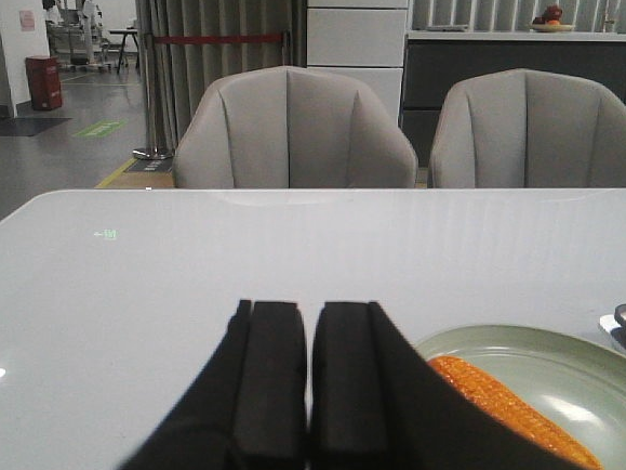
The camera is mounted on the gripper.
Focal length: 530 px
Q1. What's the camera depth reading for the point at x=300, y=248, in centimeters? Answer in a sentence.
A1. The depth of the point at x=300, y=248 is 66.1 centimeters.

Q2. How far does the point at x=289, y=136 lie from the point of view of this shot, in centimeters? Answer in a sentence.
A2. From the look of it, the point at x=289, y=136 is 118.4 centimeters from the camera.

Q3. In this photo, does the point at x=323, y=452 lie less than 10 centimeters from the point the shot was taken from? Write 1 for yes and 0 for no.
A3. 1

